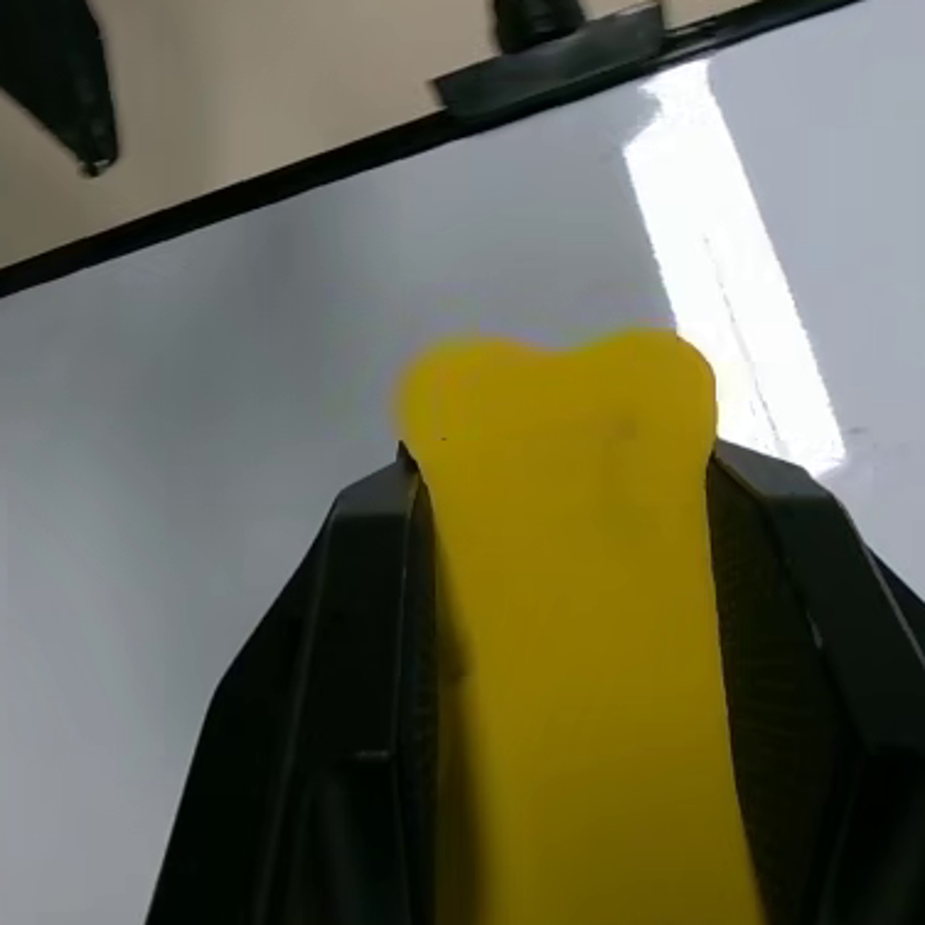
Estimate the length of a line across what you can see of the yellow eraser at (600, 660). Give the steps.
Actual size ≈ 2.4 cm
Edges: (457, 675), (719, 648)
Size in pixels = sqrt((719 - 457)^2 + (675 - 648)^2) = 263 px
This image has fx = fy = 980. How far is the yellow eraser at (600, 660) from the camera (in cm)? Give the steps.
Depth = focal length * actual size / size in pixels = 980 * 2.4 / 263 = 8.9 cm
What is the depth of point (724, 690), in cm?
8.7
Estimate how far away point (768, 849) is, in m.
0.07
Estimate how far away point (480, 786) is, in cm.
8.5
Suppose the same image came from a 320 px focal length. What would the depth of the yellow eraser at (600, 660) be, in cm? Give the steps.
Depth = focal length * actual size / size in pixels = 320 * 2.4 / 263 = 2.9 cm
